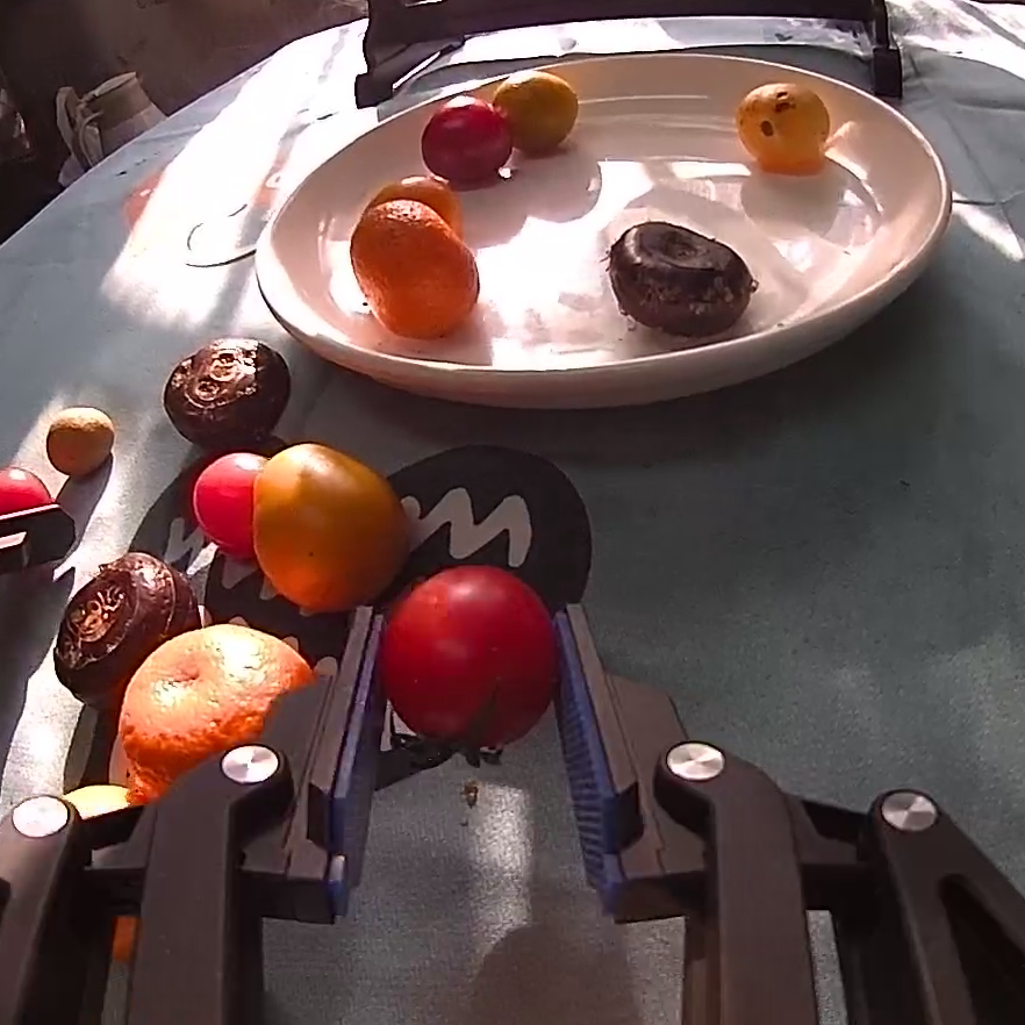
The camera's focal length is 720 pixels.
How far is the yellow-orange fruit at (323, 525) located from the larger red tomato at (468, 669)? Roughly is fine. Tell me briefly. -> 0.07 m or so.
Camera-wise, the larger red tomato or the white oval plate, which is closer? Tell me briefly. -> The larger red tomato, I think.
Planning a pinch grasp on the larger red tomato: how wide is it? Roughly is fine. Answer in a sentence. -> My estimate is 0.03 m.
